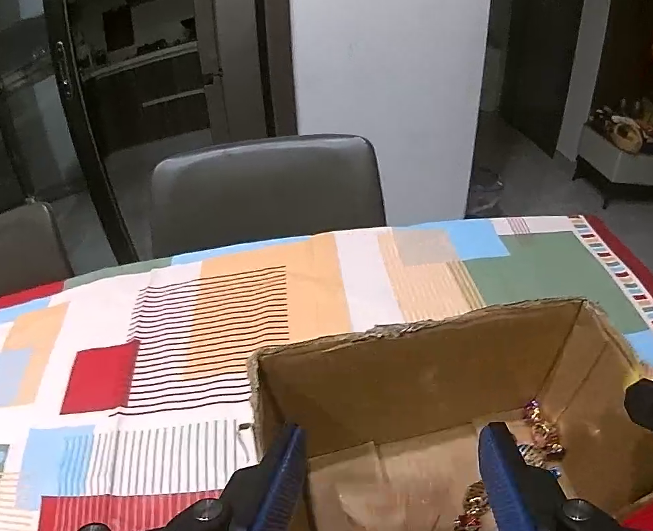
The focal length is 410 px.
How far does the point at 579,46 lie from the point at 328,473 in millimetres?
2772

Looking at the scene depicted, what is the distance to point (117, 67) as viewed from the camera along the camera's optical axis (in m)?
2.62

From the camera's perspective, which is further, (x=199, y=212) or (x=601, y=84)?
(x=601, y=84)

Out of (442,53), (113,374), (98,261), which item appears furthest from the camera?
(98,261)

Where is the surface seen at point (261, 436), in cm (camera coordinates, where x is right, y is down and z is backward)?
(-3.5, 8.5, -19.4)

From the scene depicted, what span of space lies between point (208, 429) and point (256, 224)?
352mm

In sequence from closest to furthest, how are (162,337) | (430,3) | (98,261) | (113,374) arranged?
(113,374)
(162,337)
(430,3)
(98,261)

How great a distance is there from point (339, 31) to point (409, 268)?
90.0 centimetres

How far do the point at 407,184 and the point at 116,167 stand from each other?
8.073 ft

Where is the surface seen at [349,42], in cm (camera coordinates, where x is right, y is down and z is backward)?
(4.4, -67.0, -111.0)

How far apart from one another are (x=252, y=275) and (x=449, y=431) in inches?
12.63

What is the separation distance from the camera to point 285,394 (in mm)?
257

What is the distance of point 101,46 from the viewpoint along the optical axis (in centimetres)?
287.5

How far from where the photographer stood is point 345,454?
0.32m

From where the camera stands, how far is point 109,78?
2.70 meters

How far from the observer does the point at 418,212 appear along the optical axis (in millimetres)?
1521

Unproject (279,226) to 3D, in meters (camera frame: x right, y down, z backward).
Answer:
(-0.073, -0.061, -0.641)

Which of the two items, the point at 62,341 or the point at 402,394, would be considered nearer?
the point at 402,394

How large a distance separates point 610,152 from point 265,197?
2093 millimetres

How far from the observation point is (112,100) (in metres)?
2.82

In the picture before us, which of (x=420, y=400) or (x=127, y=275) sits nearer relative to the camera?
(x=420, y=400)

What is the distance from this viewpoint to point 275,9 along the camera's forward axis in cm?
102.5

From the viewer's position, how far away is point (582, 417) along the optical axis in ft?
0.86
